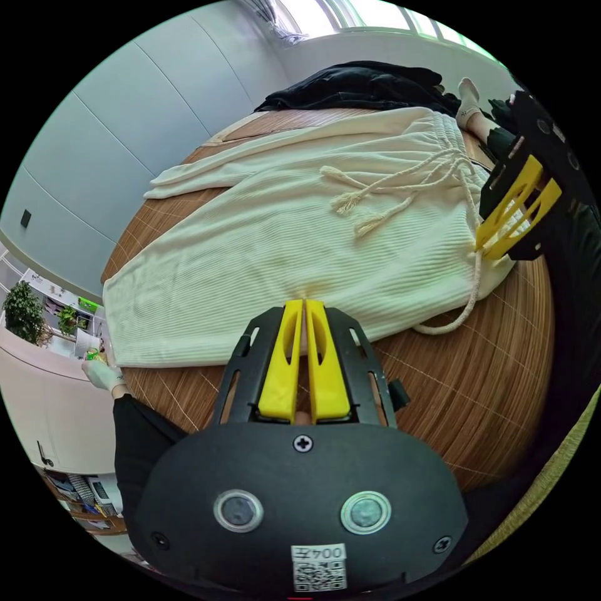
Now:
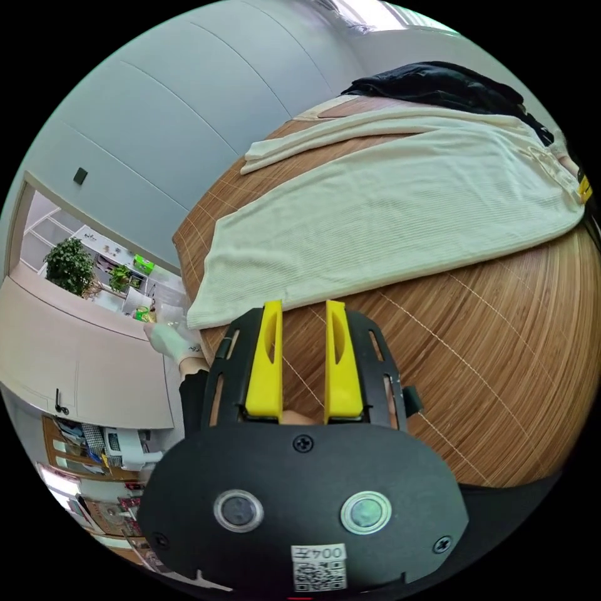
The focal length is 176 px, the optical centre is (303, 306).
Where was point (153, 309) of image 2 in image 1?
[103, 349]
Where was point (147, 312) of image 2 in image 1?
[97, 353]
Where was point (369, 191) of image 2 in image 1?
[218, 219]
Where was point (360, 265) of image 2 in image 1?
[198, 292]
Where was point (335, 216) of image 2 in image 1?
[191, 250]
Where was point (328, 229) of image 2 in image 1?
[185, 263]
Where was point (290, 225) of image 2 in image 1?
[165, 263]
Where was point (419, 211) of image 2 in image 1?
[250, 229]
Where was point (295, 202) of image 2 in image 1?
[171, 240]
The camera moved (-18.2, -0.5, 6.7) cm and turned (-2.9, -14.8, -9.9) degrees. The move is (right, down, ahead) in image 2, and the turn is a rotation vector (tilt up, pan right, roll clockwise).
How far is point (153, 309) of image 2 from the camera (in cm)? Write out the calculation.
Match in image 1: (103, 349)
Lens distortion: too large to triangulate
Estimated depth ≈ 216.7 cm
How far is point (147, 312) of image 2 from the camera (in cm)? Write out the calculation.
Match in image 1: (97, 353)
Lens distortion: too large to triangulate
Estimated depth ≈ 204.2 cm
